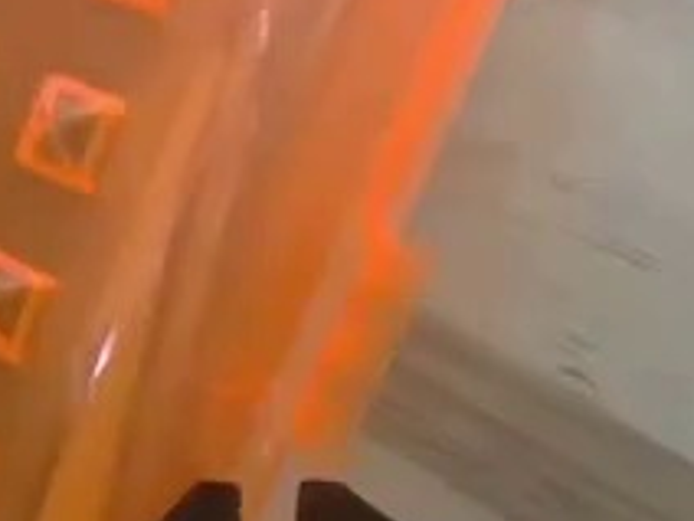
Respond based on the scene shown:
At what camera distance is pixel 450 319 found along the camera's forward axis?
0.14m

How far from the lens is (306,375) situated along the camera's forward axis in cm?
13.3

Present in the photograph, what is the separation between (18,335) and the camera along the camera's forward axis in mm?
121

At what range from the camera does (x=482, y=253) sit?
5.55 inches

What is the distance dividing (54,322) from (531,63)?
6.8 cm

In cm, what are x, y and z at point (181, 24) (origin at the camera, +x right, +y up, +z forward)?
(-1.9, 2.7, 12.4)

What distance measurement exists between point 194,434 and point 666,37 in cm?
7.4

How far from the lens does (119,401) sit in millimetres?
123

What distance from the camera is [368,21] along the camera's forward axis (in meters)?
0.13

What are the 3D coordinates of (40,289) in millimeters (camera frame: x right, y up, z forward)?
(-36, -3, 121)

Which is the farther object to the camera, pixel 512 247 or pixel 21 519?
pixel 512 247

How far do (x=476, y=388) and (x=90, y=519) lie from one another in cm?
5.2

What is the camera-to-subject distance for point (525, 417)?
0.14m

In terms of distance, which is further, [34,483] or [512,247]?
[512,247]

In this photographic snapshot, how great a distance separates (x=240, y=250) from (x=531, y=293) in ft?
0.12

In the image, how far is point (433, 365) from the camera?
141 mm

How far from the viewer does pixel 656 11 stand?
139 millimetres

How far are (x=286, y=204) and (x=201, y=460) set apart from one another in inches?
1.27

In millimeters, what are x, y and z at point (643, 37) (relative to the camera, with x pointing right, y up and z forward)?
(35, 27, 139)
